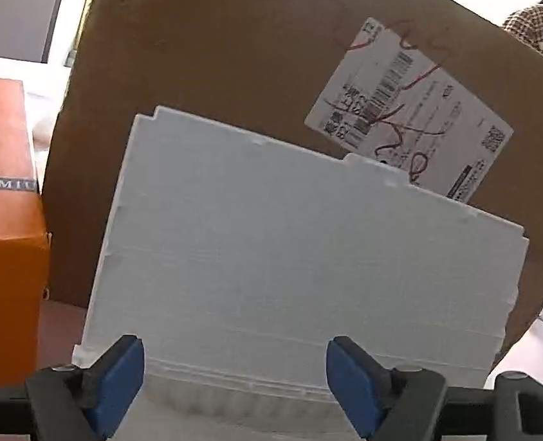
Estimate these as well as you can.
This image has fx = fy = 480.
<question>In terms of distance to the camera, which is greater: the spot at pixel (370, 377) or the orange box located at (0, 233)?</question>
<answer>The orange box located at (0, 233).</answer>
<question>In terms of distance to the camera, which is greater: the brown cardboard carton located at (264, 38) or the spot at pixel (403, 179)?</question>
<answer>The brown cardboard carton located at (264, 38).</answer>
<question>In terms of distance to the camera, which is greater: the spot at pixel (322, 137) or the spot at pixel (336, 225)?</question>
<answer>The spot at pixel (322, 137).</answer>
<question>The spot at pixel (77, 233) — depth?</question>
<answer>~299 mm.</answer>
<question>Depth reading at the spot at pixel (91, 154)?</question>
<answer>~273 mm.</answer>
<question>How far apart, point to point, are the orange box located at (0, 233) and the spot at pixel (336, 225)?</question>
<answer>~154 mm.</answer>
